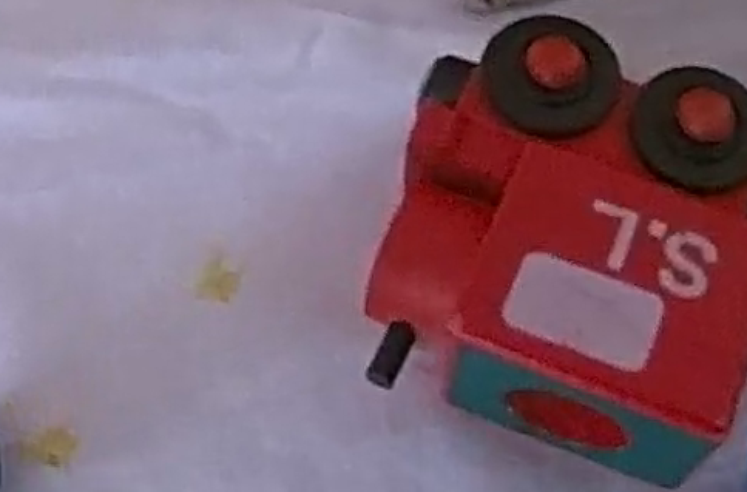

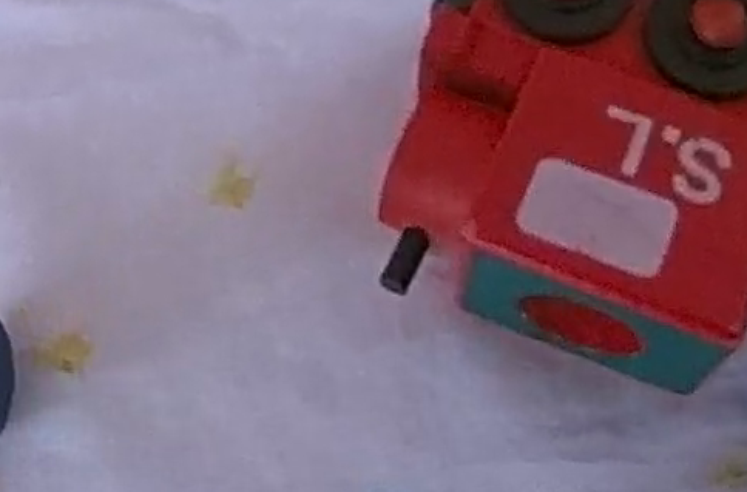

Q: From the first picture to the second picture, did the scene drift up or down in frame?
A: up
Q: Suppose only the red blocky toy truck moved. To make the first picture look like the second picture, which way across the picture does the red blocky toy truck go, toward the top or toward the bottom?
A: toward the top
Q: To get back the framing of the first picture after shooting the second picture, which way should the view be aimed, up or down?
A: up
